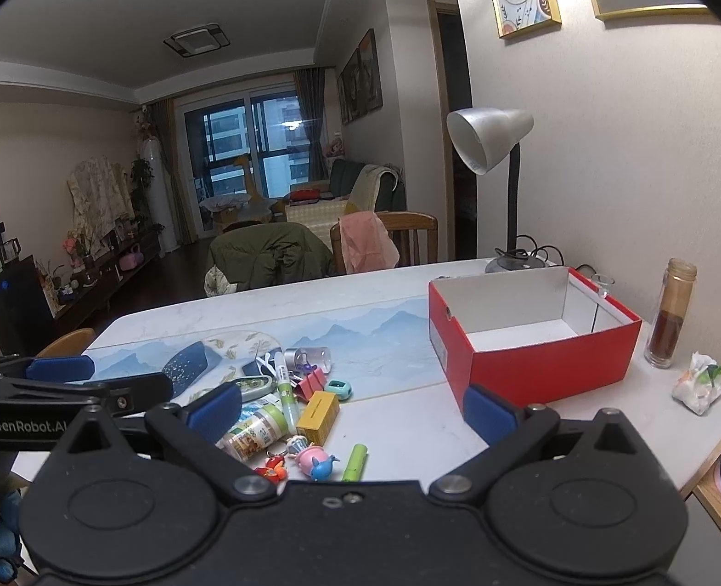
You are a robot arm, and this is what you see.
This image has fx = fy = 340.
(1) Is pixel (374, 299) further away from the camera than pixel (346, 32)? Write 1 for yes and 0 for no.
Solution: 0
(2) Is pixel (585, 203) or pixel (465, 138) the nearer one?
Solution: Pixel (465, 138)
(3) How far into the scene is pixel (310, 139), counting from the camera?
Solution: 4.65 metres
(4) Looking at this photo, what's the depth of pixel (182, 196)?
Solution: 4.43 metres
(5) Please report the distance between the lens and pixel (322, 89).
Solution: 4.27 metres
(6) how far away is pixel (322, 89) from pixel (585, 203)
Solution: 4.56 metres
